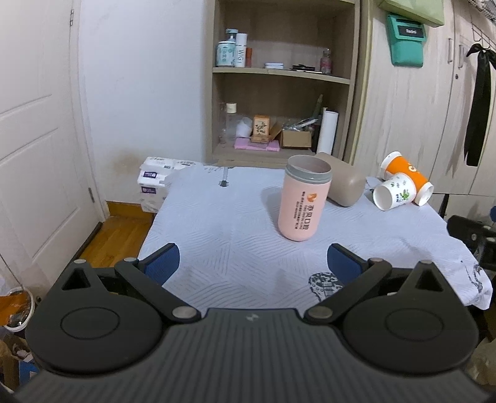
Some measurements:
### Pretend the robot grabs the orange cup near <395, 164> and brings it to the pink cup near <307, 178>. Does the gripper carry it left or right in the frame?
Left

### in this photo, which way does the white printed paper cup near <398, 191> have to slide to end up at the pink cup near <307, 178>: right or left?
Left

### Camera-relative depth: does the pink cup near <307, 178> move closer or farther to get to the orange cup near <395, 164>?
Farther

### Quick check: is the pink cup near <307, 178> too wide for fingers that open to 30 mm? Return a boolean.
True

